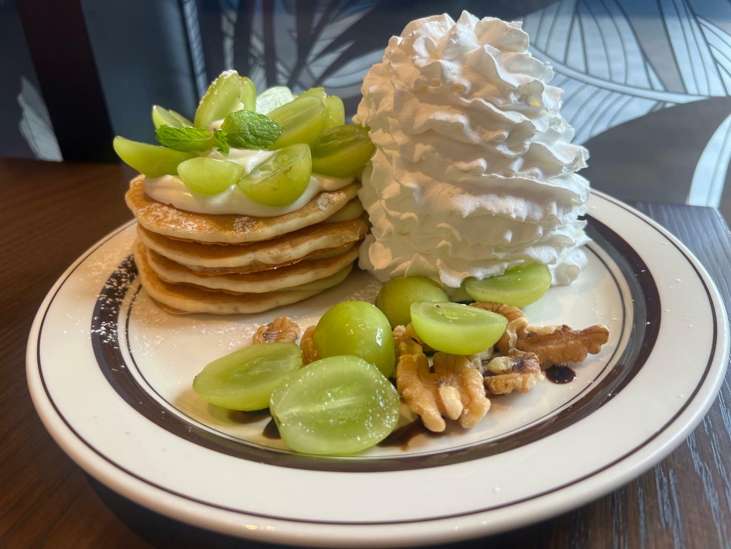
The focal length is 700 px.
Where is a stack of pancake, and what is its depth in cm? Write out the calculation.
Location: (245, 252)
Edge pixels: (135, 261), (356, 243)
Apparent span = √((356 - 135)² + (261 - 243)²) = 222 px
Physical span ≈ 8.7 cm
Depth = focal length · physical span / apparent span = 700 · 8.7 / 222 = 27.4 cm
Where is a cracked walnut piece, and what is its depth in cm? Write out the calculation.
Location: (440, 388)
Edge pixels: (398, 359), (483, 416)
Apparent span = √((483 - 398)² + (416 - 359)²) = 102 px
Physical span ≈ 3.2 cm
Depth = focal length · physical span / apparent span = 700 · 3.2 / 102 = 22.0 cm
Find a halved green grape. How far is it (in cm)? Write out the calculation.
Location: (334, 406)
Edge pixels: (272, 413), (397, 400)
Apparent span = √((397 - 272)² + (413 - 400)²) = 126 px
Physical span ≈ 3.7 cm
Depth = focal length · physical span / apparent span = 700 · 3.7 / 126 = 20.6 cm
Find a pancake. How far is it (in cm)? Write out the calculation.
Location: (230, 223)
Edge pixels: (138, 219), (355, 194)
Apparent span = √((355 - 138)² + (219 - 194)²) = 218 px
Physical span ≈ 8.3 cm
Depth = focal length · physical span / apparent span = 700 · 8.3 / 218 = 26.7 cm
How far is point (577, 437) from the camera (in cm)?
19.5
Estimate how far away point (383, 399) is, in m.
0.209
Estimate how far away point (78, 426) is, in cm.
20.2
